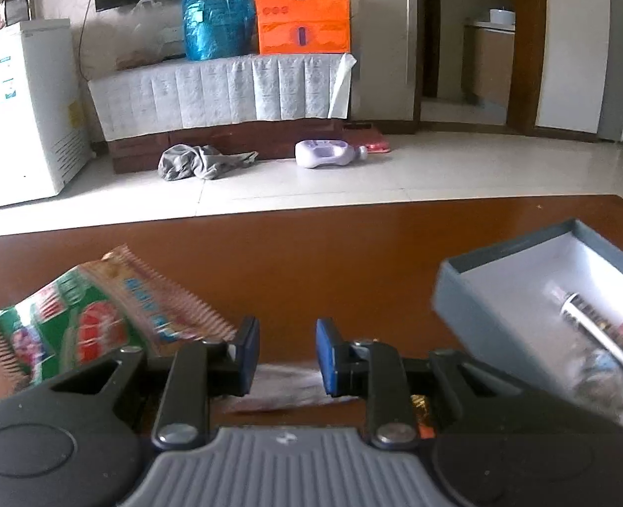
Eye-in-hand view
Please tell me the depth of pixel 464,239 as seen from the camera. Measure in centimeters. 35.5 cm
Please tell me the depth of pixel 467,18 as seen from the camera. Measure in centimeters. 323.3 cm
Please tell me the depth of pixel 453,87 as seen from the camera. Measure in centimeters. 370.3 cm
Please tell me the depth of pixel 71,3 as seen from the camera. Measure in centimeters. 150.5 cm
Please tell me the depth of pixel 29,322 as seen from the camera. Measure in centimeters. 17.5 cm
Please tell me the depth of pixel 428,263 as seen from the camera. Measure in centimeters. 32.2 cm
